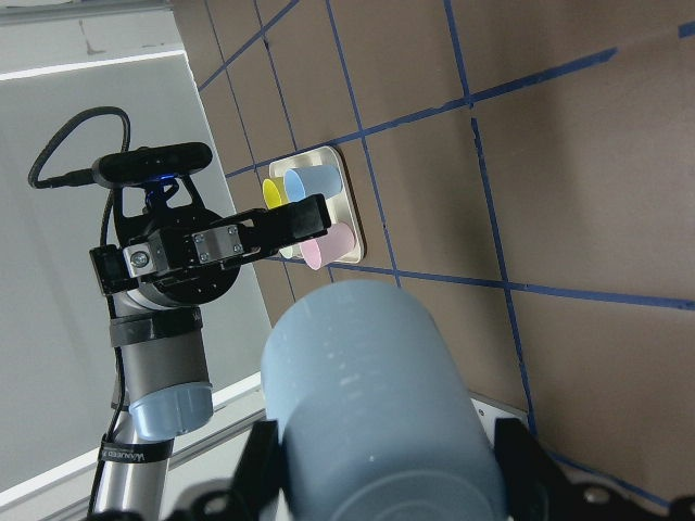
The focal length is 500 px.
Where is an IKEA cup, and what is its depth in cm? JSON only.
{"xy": [305, 181], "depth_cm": 85.5}
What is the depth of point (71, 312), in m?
1.912
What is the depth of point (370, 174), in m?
0.823
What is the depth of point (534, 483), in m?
0.119
